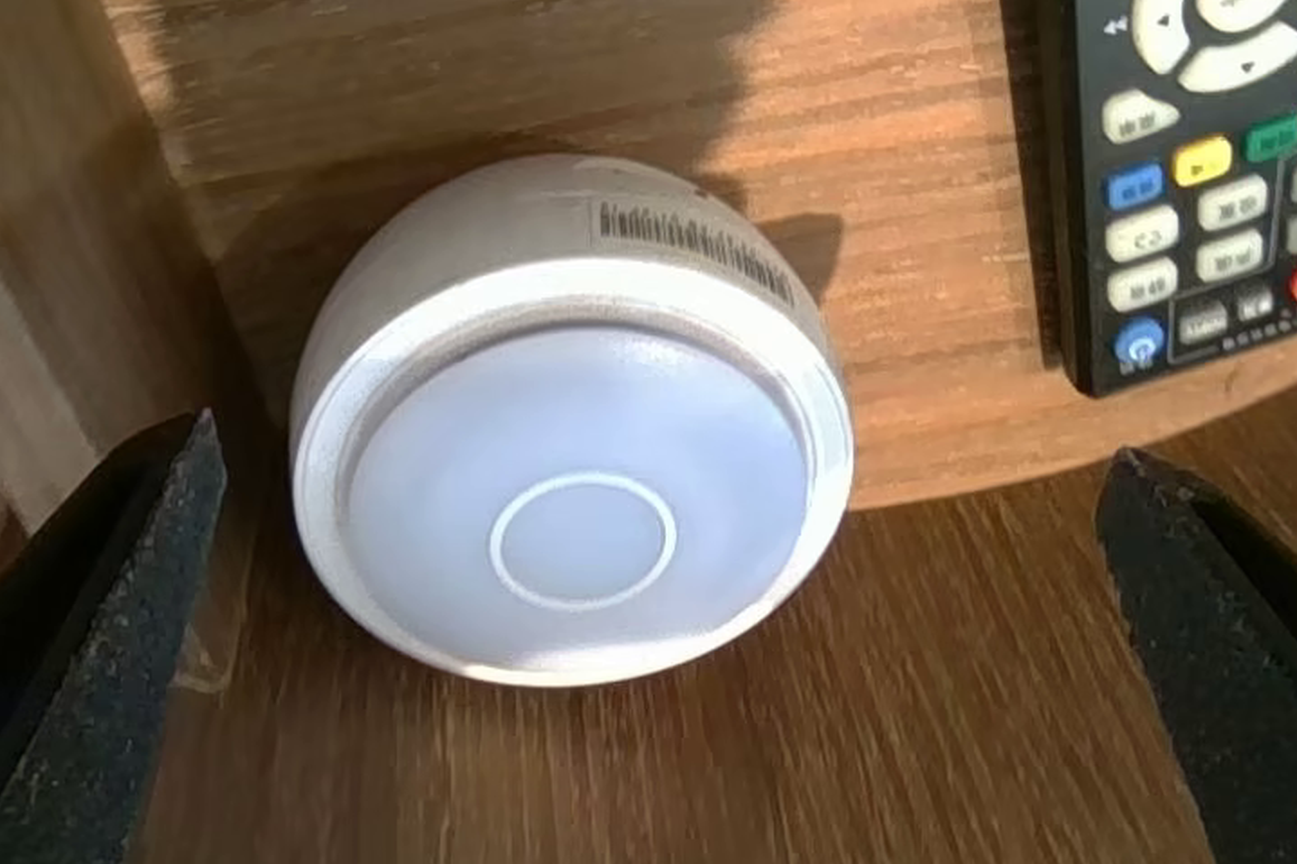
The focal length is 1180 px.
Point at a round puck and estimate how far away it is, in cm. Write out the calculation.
Pixel: (570, 439)
Edges: (289, 422), (850, 422)
Apparent size = 850 - 289 = 561 px
Physical size ≈ 7.6 cm
Depth = focal length * physical size / apparent size = 1180 * 7.6 / 561 = 16.0 cm
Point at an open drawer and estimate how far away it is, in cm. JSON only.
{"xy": [500, 4], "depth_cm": 17.4}
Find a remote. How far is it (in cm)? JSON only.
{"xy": [1231, 98], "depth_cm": 17.3}
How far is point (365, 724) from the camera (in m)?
0.178
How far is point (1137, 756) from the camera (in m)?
0.192
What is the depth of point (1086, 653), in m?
0.209
